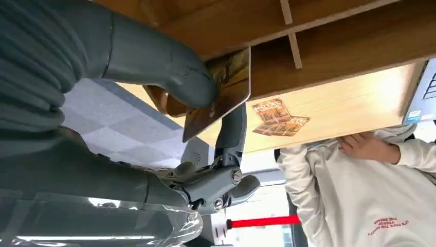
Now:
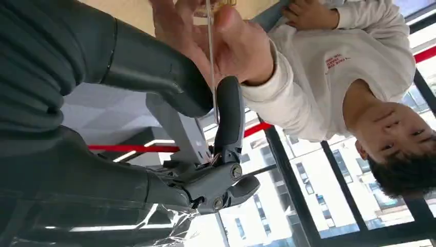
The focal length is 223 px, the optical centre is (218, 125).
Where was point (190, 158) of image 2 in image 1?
[205, 233]
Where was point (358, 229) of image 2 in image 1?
out of view
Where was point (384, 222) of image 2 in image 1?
out of view
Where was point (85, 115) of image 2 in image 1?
[125, 144]
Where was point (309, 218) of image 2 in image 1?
out of view
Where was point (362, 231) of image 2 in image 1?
out of view
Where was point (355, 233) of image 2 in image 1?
out of view
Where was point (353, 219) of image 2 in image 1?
out of view
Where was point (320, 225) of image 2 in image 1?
out of view
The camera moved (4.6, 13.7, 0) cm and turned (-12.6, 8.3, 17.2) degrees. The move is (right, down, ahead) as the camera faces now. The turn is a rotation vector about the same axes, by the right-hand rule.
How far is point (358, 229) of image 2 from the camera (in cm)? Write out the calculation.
Same point in image 1: out of view, so can't triangulate
Estimated depth ≈ 264.1 cm
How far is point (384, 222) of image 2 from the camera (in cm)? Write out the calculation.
Same point in image 1: out of view, so can't triangulate
Estimated depth ≈ 251.5 cm
